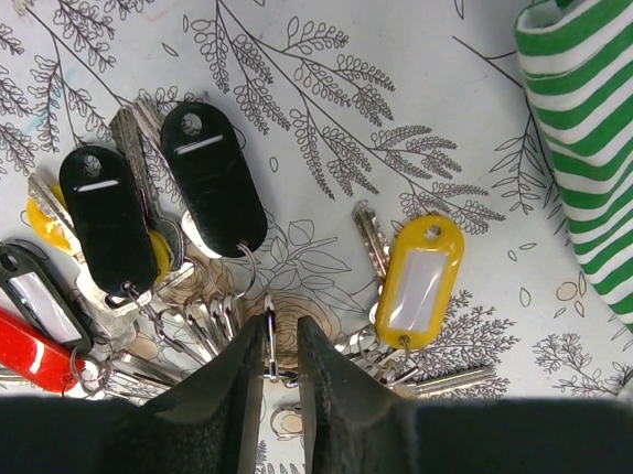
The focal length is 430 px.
At full length, the black-tagged key near 205,157 measures close to 1.8 inches.
The physical width of the black-tagged key near 205,157 comes out to 0.9 inches.
Of the striped cloth near 575,44 and the black-tagged key near 205,157, the one in front from the camera's view is the striped cloth.
